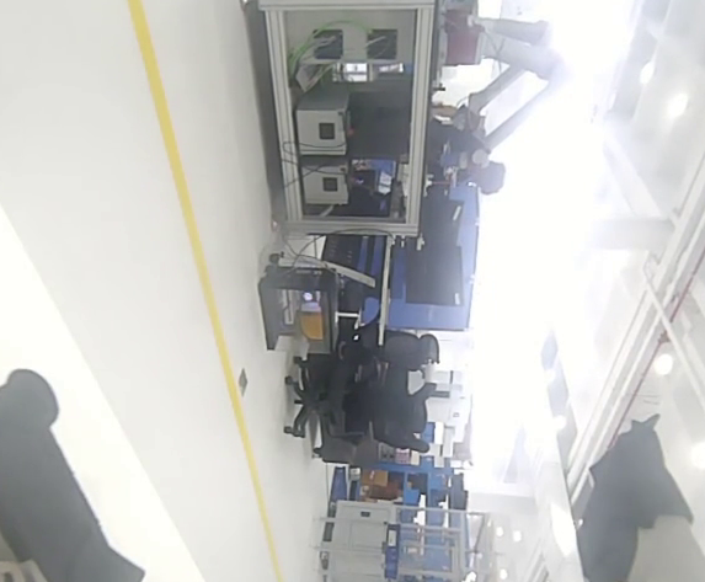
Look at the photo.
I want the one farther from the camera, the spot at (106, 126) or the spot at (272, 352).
the spot at (272, 352)
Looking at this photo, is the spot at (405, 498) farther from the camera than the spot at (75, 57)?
yep
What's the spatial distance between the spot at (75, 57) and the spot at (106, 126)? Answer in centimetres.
roughly 18 centimetres
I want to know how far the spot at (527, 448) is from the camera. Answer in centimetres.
roughly 655 centimetres
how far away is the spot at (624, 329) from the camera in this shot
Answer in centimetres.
roughly 632 centimetres
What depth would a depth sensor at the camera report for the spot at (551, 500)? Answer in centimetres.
roughly 617 centimetres
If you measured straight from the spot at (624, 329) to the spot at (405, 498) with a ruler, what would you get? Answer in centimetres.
roughly 315 centimetres
